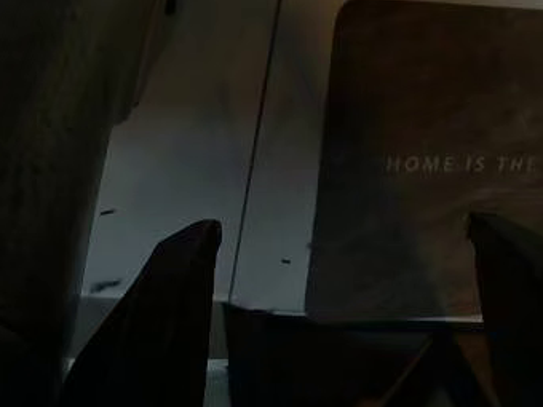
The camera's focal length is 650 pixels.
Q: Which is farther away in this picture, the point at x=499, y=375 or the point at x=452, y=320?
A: point at x=452, y=320
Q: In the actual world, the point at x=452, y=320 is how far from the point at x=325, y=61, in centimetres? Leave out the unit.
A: 34.9
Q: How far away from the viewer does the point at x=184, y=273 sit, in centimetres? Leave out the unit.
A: 8.7
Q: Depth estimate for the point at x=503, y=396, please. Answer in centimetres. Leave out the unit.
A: 9.4
